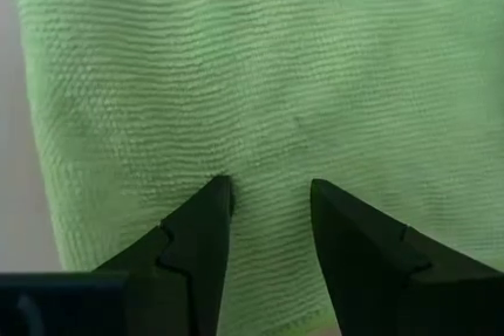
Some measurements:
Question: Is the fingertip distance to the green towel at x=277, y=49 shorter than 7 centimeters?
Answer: yes

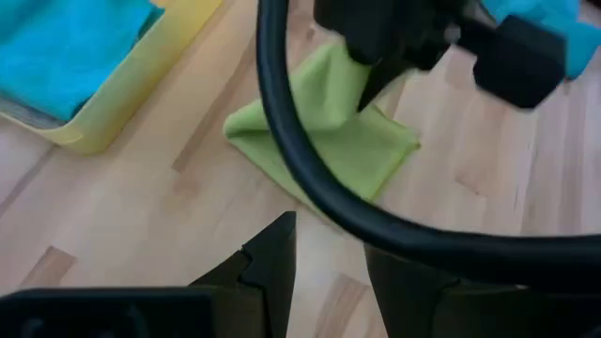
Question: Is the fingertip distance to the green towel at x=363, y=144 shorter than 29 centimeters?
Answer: yes

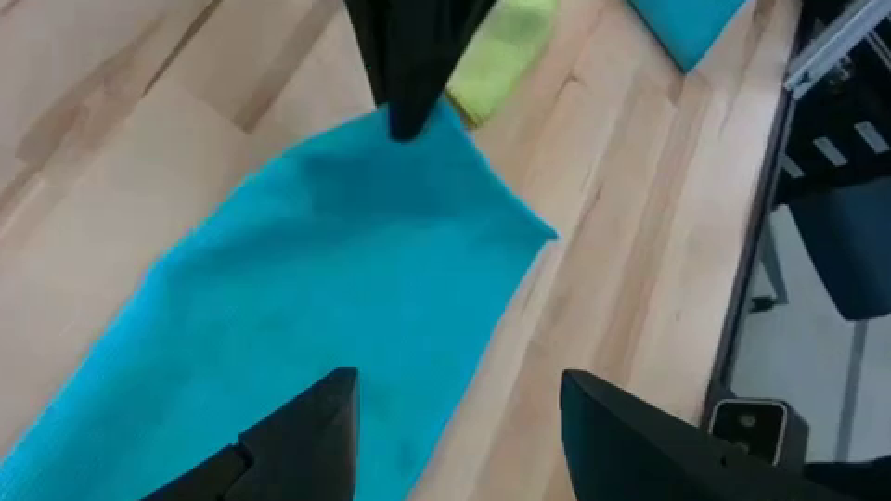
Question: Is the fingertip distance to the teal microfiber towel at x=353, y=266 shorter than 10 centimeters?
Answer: no

